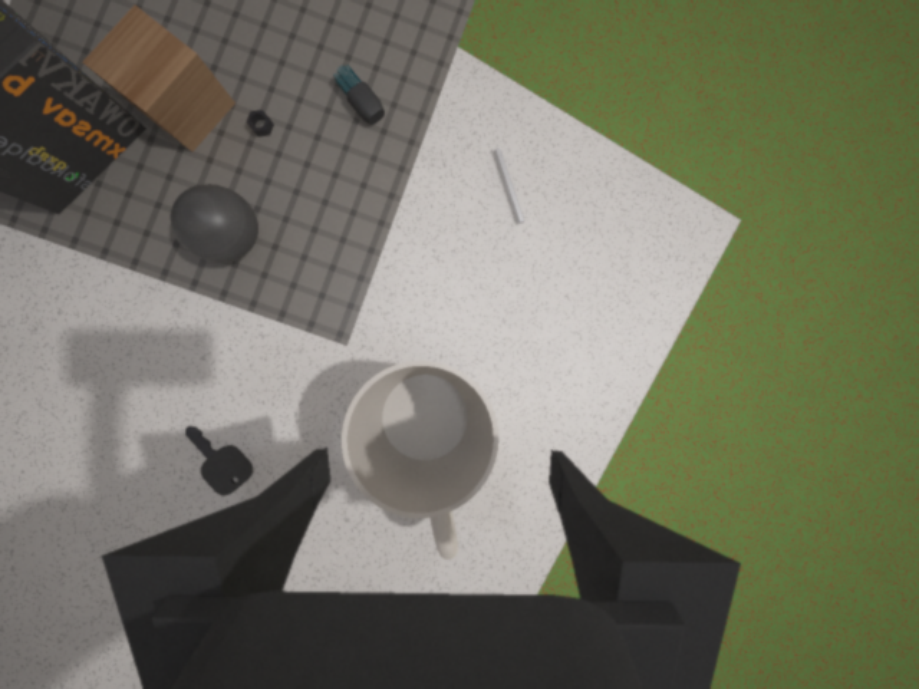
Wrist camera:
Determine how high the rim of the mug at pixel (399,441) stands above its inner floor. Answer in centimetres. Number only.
7
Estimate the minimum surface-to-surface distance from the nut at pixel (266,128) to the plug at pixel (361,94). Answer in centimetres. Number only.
5
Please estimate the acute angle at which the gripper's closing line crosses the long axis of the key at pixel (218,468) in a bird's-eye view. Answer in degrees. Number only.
48
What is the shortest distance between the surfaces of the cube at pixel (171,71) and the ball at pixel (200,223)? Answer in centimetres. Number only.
4
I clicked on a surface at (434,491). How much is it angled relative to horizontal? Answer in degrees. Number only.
85
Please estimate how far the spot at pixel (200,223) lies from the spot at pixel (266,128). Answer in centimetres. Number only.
8
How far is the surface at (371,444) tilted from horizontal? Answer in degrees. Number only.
84
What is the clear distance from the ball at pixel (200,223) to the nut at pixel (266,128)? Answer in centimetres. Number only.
4
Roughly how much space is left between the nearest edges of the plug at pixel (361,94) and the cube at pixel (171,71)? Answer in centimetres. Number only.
6
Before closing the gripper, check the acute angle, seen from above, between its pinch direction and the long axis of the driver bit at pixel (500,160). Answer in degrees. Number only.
71
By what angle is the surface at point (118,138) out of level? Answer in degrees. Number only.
90
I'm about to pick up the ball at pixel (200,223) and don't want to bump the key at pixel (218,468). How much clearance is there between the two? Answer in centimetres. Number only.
10
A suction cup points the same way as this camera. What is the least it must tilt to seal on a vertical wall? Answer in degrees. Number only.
86
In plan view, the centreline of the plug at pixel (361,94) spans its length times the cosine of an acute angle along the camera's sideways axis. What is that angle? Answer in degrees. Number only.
51
